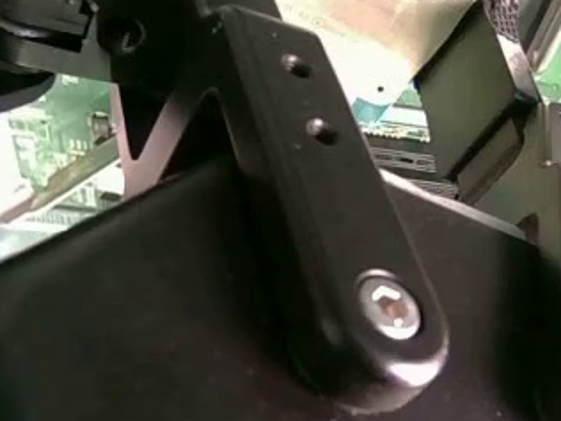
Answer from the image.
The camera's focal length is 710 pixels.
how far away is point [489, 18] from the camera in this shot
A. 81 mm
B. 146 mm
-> B
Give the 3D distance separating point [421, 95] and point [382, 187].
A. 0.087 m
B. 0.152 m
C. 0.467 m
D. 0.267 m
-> A
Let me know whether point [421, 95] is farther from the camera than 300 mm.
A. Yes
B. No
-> B
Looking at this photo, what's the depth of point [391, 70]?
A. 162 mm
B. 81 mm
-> A
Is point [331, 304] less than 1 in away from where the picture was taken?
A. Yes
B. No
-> B
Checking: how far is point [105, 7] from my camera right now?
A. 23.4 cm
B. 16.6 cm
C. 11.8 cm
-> C
